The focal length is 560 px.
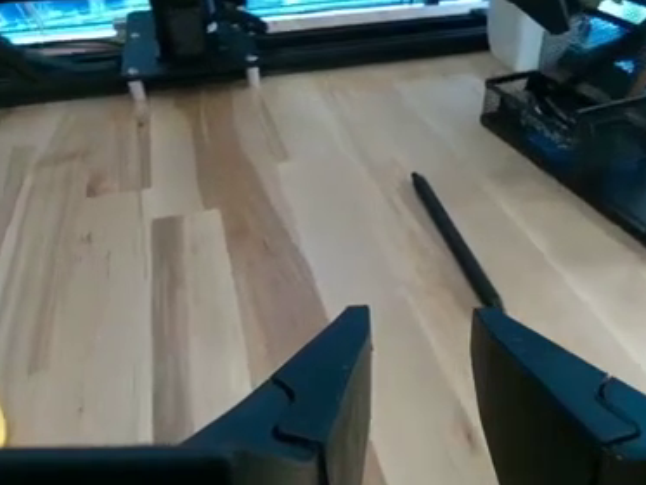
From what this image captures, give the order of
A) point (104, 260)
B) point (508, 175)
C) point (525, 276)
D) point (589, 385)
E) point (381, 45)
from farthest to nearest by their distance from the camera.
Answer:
1. point (381, 45)
2. point (508, 175)
3. point (104, 260)
4. point (525, 276)
5. point (589, 385)

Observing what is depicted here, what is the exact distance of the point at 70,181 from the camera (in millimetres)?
417

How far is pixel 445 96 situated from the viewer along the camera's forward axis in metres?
0.51

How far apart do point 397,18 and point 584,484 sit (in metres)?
0.63

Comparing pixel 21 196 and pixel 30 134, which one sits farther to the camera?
pixel 30 134

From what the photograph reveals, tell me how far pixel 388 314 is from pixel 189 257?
0.412 ft

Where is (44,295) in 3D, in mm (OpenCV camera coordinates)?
(-151, 29, 322)

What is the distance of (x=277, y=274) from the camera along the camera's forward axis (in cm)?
32.4

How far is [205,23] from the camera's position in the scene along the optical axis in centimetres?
52.9

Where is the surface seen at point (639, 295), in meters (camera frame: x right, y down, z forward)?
(0.174, 0.029, 0.293)

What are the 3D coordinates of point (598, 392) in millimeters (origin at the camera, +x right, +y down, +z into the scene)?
(34, 19, 67)

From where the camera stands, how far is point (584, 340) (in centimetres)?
27.0

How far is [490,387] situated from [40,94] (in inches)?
21.25

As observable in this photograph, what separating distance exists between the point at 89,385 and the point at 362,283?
144mm

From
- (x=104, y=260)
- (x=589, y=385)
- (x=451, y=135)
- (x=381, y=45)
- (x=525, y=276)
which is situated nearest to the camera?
(x=589, y=385)

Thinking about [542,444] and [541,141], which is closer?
[542,444]

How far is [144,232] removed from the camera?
1.191 ft

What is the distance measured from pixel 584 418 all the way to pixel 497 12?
0.55 metres

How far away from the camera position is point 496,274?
0.31m

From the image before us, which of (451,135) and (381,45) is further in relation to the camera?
(381,45)

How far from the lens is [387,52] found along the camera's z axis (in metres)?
0.58

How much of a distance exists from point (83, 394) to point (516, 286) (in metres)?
0.22

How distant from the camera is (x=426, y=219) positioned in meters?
0.36
